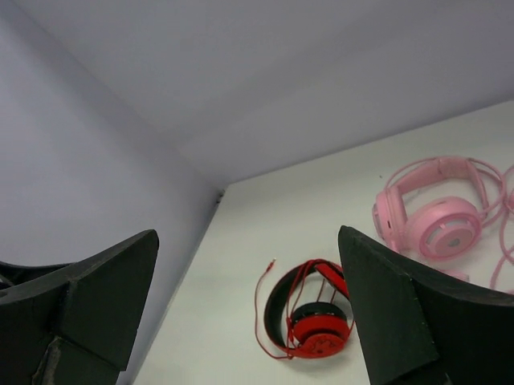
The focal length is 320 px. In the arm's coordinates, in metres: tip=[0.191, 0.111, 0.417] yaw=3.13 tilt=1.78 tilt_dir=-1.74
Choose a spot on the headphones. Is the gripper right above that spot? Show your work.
Headphones: pixel (309, 332)
Spot straight below the gripper: below the image
Error right in the image ≈ -0.142 m
Error up in the image ≈ 0.157 m
Image right, in the arm's axes = (cos(yaw), sin(yaw)) = (cos(3.13), sin(3.13)) = (-1.000, 0.012)
Image up, in the arm's axes = (-sin(yaw), cos(yaw)) = (-0.012, -1.000)
Move = error right × image right + error up × image up = -0.142 × (-1.000, 0.012) + 0.157 × (-0.012, -1.000) = (0.140, -0.159) m
Goal = tip + move = (0.191, 0.111) + (0.140, -0.159) = (0.331, -0.048) m
Length of the move = √(0.140² + (-0.159)²) = 0.212 m
Lined up (within 0.02 m)? 0.212 ≥ 0.02, so no
